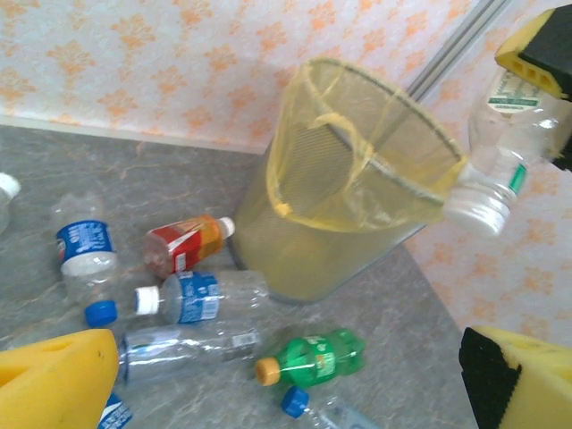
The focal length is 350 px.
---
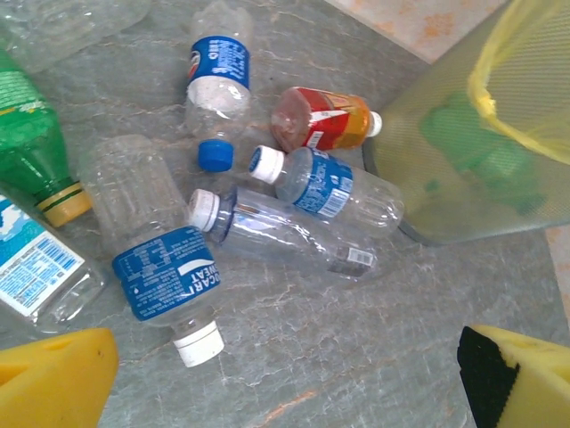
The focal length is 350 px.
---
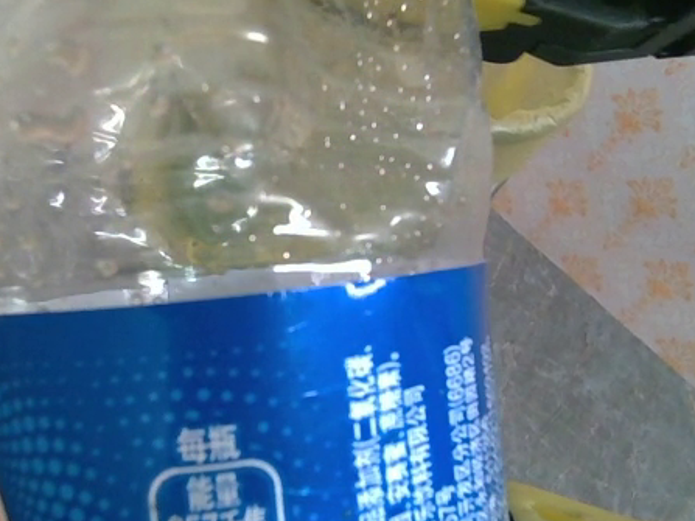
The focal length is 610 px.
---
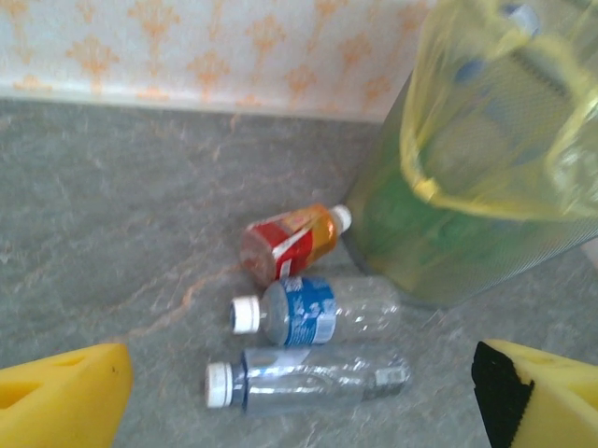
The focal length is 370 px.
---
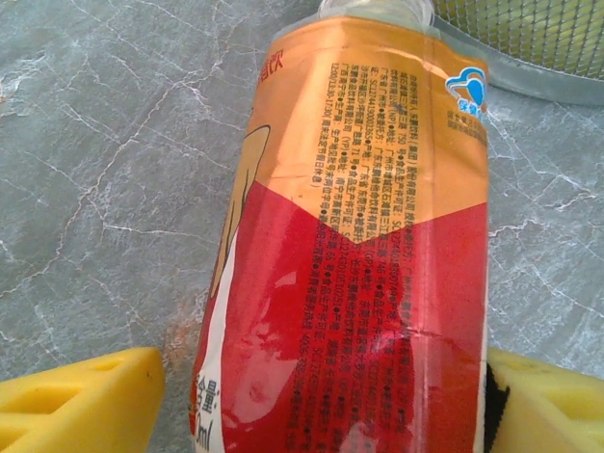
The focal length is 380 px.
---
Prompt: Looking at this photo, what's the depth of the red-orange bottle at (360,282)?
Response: Estimated at 0.064 m.

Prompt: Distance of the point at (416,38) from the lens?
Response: Roughly 0.079 m from the viewpoint.

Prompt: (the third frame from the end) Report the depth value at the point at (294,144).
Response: Somewhere near 0.062 m.

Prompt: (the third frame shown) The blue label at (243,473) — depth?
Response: Estimated at 0.049 m.

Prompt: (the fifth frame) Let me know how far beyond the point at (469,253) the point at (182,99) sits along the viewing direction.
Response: That's about 0.061 m.

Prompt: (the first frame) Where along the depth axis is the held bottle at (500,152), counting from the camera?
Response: About 0.236 m.

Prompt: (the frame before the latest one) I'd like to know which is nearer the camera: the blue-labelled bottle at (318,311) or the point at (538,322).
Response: The blue-labelled bottle at (318,311) sits closer.

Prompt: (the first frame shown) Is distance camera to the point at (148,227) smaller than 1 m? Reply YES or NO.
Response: YES

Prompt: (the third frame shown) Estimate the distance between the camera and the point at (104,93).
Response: Somewhere near 0.060 m.

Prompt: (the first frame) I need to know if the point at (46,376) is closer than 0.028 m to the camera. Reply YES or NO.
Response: NO

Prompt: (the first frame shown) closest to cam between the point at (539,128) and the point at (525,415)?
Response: The point at (525,415) is in front.

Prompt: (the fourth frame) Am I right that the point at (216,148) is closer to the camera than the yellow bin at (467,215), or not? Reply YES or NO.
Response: NO

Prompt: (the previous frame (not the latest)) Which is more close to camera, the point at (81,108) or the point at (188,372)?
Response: Should be the point at (188,372).

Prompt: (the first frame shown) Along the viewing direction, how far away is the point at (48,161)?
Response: The point at (48,161) sits about 0.490 m away.

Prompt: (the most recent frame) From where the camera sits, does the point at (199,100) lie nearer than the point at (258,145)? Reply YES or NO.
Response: NO

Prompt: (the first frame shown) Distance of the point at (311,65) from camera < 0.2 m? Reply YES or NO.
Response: NO

